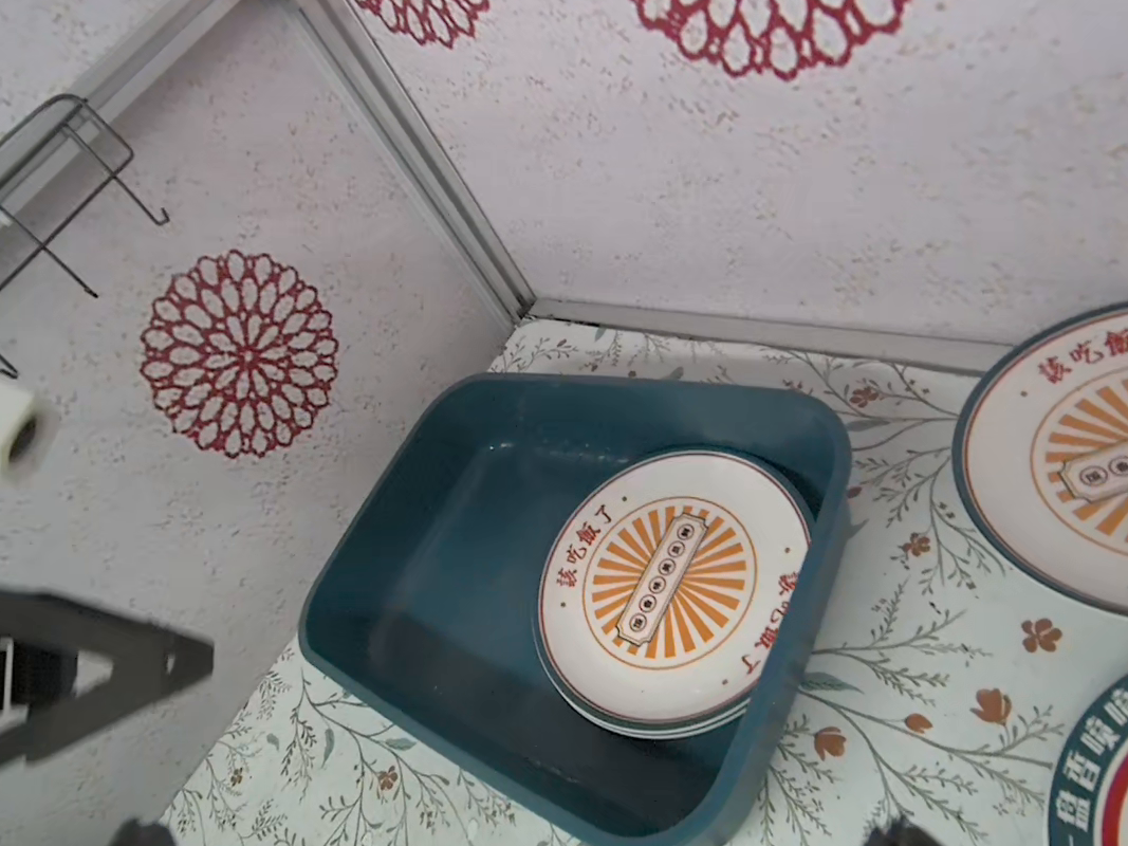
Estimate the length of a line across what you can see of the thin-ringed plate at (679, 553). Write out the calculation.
True span: about 17.8 cm
Edges: (614, 729), (713, 450)
Apparent span = sqrt((713 - 614)^2 + (729 - 450)^2) = 296 px
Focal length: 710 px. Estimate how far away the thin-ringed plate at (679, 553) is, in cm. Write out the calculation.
Depth = focal length * true span / apparent span = 710 * 17.8 / 296 = 42.7 cm
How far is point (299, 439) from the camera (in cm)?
68.1
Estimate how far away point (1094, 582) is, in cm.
32.7
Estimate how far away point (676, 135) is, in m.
0.49
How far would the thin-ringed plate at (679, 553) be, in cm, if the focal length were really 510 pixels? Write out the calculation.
Depth = focal length * true span / apparent span = 510 * 17.8 / 296 = 30.7 cm
